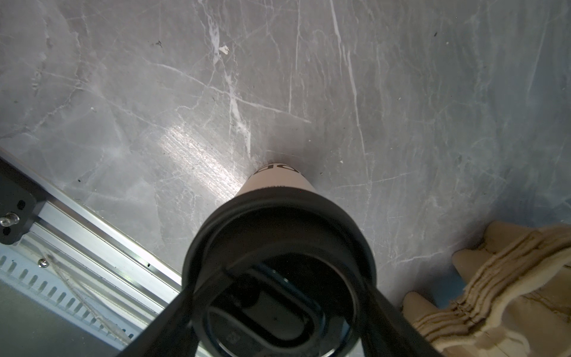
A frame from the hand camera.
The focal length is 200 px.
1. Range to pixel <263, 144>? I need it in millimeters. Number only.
184
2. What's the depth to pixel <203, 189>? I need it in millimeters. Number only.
193
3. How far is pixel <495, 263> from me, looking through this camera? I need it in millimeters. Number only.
174
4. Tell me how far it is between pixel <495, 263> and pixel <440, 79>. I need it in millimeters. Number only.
152
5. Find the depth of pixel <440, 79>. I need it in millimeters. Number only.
174
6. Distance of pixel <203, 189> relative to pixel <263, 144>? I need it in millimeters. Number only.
72
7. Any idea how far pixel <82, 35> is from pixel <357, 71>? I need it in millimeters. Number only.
227
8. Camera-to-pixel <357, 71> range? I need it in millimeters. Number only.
170
